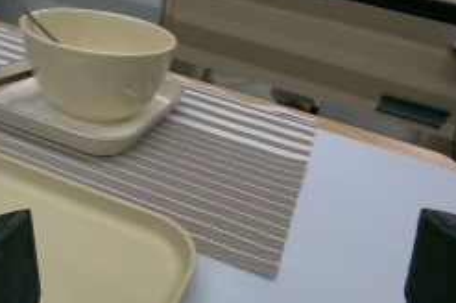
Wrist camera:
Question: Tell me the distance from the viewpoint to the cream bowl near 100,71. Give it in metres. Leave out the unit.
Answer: 0.279

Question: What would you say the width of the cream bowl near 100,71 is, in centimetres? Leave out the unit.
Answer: 10.2

